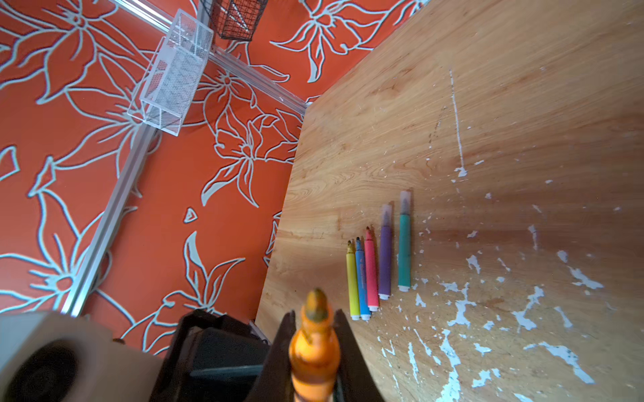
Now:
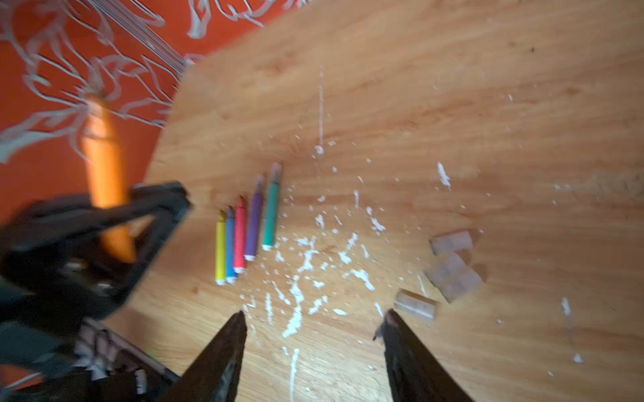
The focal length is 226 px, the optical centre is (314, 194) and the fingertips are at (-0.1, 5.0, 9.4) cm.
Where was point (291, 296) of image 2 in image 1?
[443, 355]
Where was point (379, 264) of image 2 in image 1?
[598, 344]
